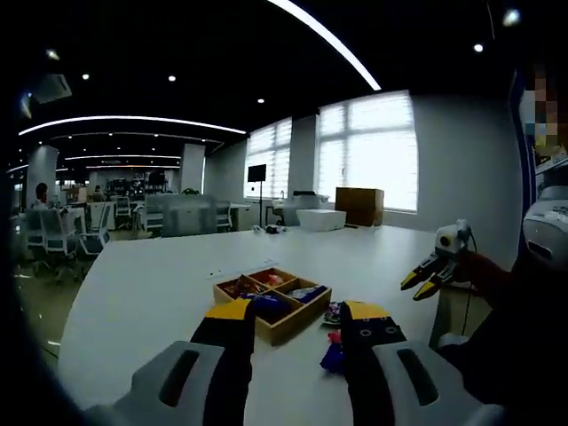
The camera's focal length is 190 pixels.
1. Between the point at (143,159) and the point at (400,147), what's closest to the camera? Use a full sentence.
Of the two, the point at (143,159) and the point at (400,147), the one nearest the camera is the point at (400,147).
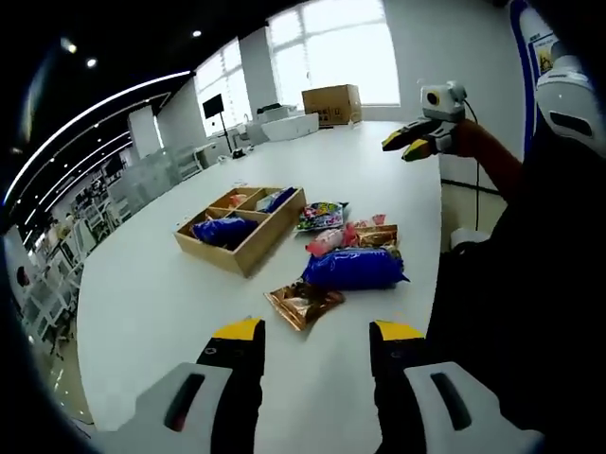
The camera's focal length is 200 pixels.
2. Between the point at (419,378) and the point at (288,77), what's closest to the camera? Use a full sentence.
Of the two, the point at (419,378) and the point at (288,77), the one nearest the camera is the point at (419,378).
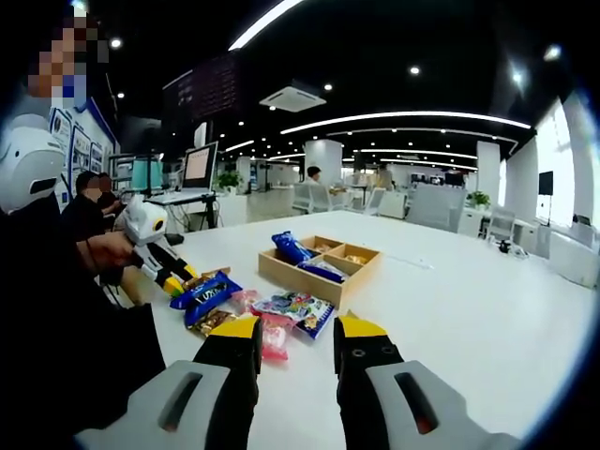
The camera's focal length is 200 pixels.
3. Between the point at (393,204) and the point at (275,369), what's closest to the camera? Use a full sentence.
Of the two, the point at (393,204) and the point at (275,369), the one nearest the camera is the point at (275,369).
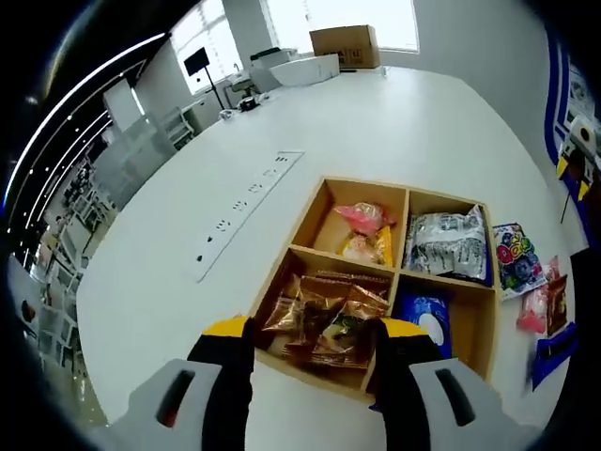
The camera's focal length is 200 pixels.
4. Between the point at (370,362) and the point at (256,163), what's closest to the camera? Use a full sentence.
Of the two, the point at (370,362) and the point at (256,163), the one nearest the camera is the point at (370,362).
